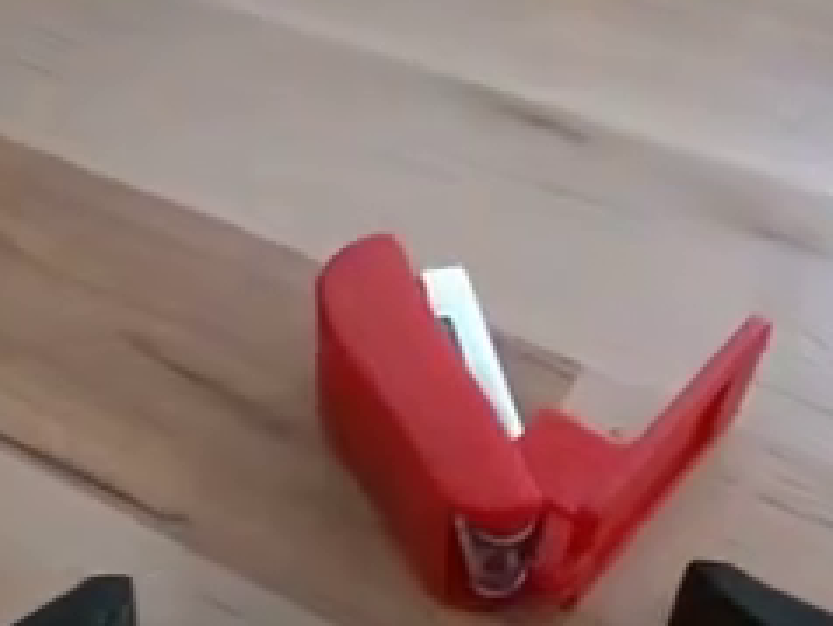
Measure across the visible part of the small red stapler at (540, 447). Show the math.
True size ≈ 3.9 cm
Endpoints: (318, 397), (680, 479)
Size in the image = √((680 - 318)² + (479 - 397)²) = 371 px
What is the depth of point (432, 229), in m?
0.151
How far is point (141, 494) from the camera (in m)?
0.125
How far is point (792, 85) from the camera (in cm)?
17.1
